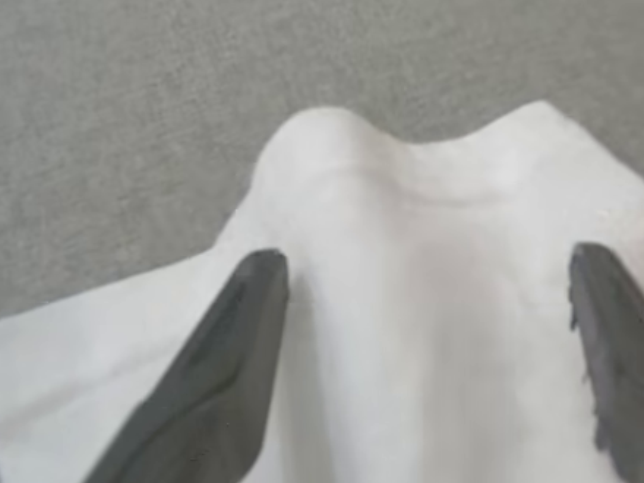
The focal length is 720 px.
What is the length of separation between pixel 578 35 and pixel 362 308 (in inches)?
3.68

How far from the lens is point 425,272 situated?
112 millimetres

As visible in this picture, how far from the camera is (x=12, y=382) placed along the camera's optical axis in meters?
0.135

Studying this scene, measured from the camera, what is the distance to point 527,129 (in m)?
0.133

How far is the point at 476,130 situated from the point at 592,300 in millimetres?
67

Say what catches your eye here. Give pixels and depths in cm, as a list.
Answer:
- white sleeve [439, 349]: 10.5 cm

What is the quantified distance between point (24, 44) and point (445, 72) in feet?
0.372

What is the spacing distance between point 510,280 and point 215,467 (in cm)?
5.7

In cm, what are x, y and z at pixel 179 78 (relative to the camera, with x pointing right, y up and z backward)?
(-3.3, 3.9, -17.5)

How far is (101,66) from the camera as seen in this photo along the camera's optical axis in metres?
0.184

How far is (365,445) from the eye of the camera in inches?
3.91

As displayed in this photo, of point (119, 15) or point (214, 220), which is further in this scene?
point (119, 15)

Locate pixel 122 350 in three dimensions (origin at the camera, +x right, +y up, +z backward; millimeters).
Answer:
(-34, -19, -132)

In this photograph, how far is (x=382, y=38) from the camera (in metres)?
0.170

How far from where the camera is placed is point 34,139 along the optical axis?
0.567 ft

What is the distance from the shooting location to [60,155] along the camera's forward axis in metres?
0.168

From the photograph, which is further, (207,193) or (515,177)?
(207,193)
